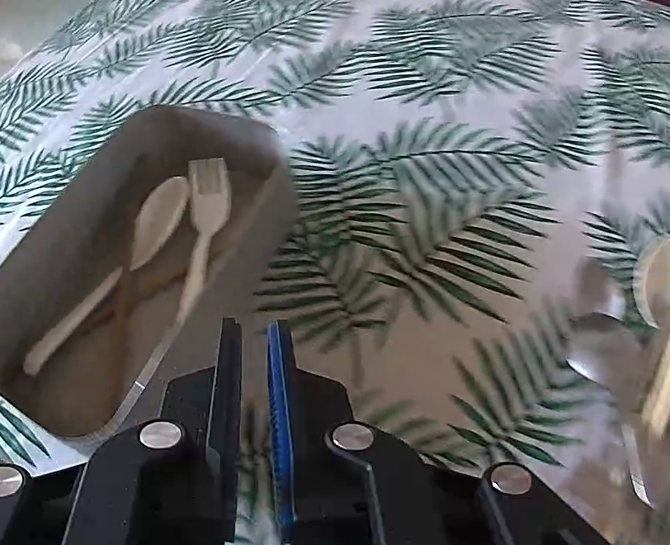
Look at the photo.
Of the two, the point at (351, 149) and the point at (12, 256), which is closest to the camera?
Pretty sure it's the point at (12, 256).
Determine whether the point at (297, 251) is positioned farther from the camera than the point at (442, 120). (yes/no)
no
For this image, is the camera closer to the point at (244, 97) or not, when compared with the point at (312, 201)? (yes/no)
no
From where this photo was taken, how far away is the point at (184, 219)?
314 millimetres or so.
